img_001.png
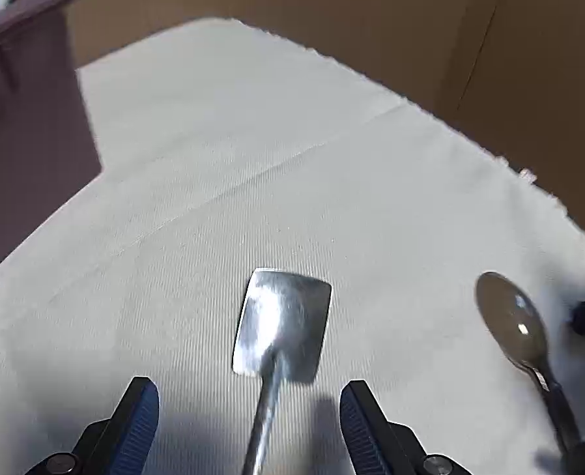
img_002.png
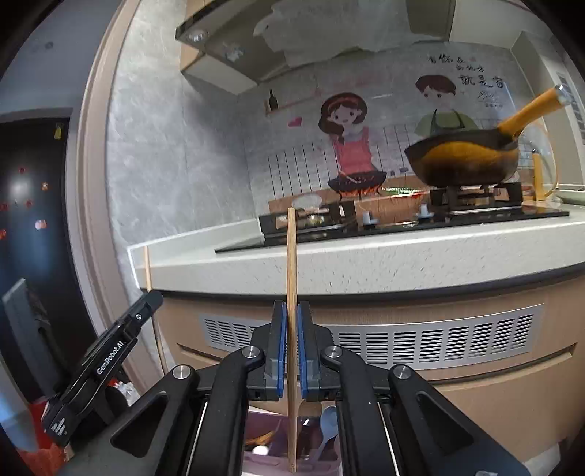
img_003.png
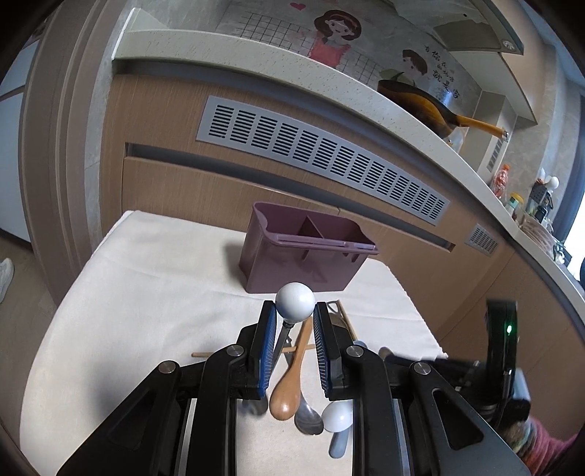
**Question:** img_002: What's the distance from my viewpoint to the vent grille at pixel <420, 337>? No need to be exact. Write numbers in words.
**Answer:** Twenty-three centimetres.

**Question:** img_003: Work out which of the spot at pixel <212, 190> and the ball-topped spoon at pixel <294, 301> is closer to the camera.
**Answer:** The ball-topped spoon at pixel <294, 301>.

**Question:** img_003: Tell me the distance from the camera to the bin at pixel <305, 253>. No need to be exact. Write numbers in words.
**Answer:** Twenty-eight centimetres.

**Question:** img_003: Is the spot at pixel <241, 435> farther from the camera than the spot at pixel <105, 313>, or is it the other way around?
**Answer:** The spot at pixel <105, 313>.

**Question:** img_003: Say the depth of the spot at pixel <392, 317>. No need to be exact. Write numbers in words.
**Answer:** Thirty-seven centimetres.

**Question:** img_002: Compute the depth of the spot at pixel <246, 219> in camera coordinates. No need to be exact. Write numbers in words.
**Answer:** Ninety-one centimetres.

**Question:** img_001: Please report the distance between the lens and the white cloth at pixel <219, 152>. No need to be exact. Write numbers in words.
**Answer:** Twenty-one centimetres.

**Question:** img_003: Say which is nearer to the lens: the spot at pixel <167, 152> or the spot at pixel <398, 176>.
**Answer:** The spot at pixel <167, 152>.

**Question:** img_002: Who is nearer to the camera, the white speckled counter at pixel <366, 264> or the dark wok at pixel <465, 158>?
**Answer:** The white speckled counter.

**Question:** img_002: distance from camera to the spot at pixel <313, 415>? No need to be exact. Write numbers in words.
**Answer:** Twenty-four centimetres.

